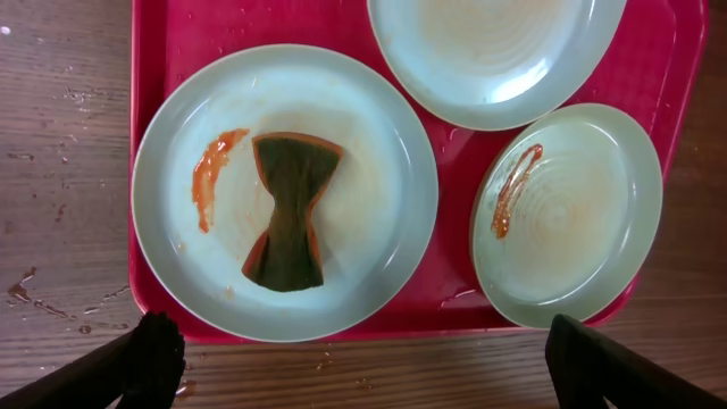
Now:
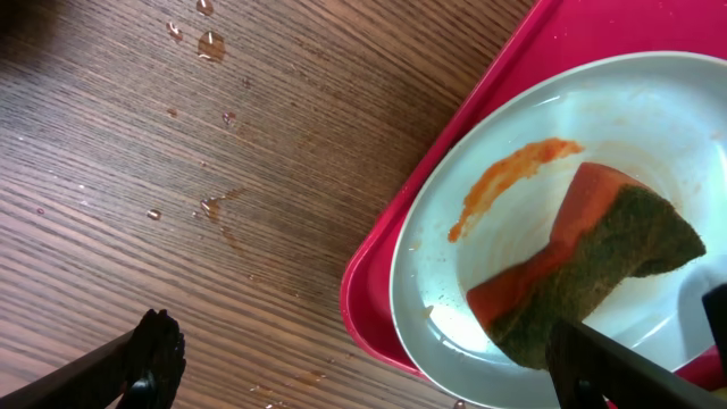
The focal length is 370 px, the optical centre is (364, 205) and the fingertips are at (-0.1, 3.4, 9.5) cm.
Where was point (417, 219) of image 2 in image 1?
[170, 229]
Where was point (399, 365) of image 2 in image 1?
[222, 340]
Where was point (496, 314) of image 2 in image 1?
[253, 264]
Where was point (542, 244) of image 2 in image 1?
[273, 205]
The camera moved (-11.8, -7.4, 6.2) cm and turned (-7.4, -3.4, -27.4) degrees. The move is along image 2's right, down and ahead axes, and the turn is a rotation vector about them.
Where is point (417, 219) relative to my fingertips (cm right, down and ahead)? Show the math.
In image 1: (170, 229)
Lens distortion: small
With the camera's turn undone = (170, 229) rotated by (7.4, 3.4, 27.4) degrees = (215, 97)
Parallax in x = 215 - 417 = -202 px
Pixels from centre = 215 - 364 = -149 px
Depth = (focal length * move right - pixels from centre * move ahead) / parallax = (370 * (-11.8) - (-149) * 6.2) / (-202) = (-4366 - (-923.8)) / (-202) = -3442.2 / (-202) = 17.0 cm
Right of the camera = (x - centre x) * depth / focal length = (417 - 364) * 17.0 / 370 = 2.4 cm
Down from the camera = (y - centre y) * depth / focal length = (219 - 205) * 17.0 / 370 = 0.6 cm
From the fingertips = (right, down, depth) - fingertips = (2.4, 0.6, 17.0) - (-0.1, 3.4, 9.5) = (2.5, -2.8, 7.5) cm
Would the fingertips close on that exact spot? no
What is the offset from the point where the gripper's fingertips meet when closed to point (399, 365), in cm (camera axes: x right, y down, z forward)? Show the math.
In image 1: (222, 340)
Lens distortion: small
With the camera's turn undone = (222, 340) rotated by (7.4, 3.4, 27.4) degrees = (216, 217)
Parallax in x = 216 - 399 = -183 px
Pixels from centre = 216 - 364 = -148 px
Depth = (focal length * move right - pixels from centre * move ahead) / parallax = (370 * (-11.8) - (-148) * 6.2) / (-183) = (-4366 - (-917.6)) / (-183) = -3448.4 / (-183) = 18.8 cm
Right of the camera = (x - centre x) * depth / focal length = (399 - 364) * 18.8 / 370 = 1.8 cm
Down from the camera = (y - centre y) * depth / focal length = (365 - 205) * 18.8 / 370 = 8.1 cm
From the fingertips = (right, down, depth) - fingertips = (1.8, 8.1, 18.8) - (-0.1, 3.4, 9.5) = (1.9, 4.7, 9.3) cm
Would the fingertips close on that exact spot? no
